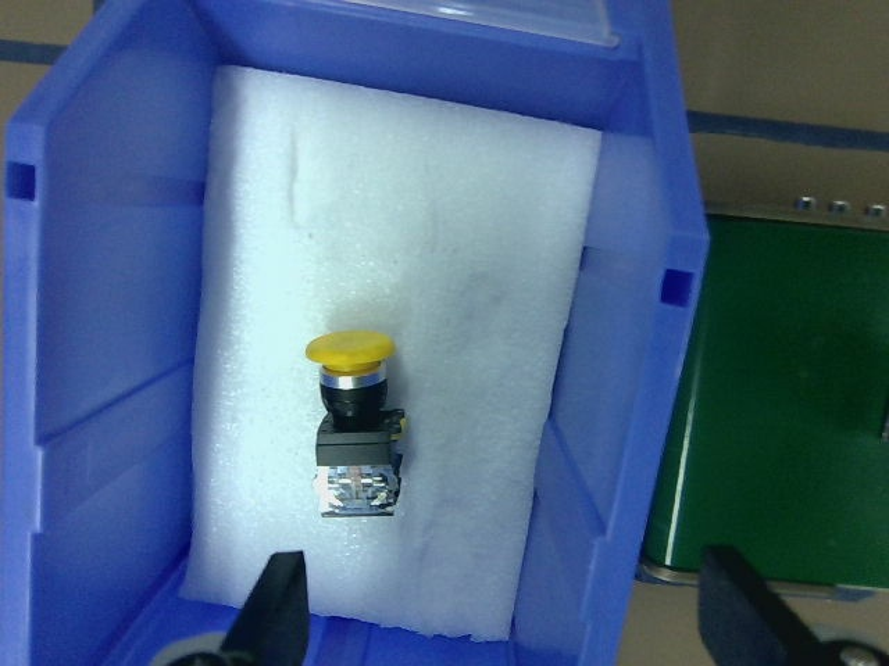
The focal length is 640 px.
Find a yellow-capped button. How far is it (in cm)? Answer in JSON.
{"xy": [343, 350], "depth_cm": 26.7}
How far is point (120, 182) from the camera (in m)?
0.225
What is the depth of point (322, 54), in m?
0.268
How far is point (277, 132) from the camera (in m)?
0.285
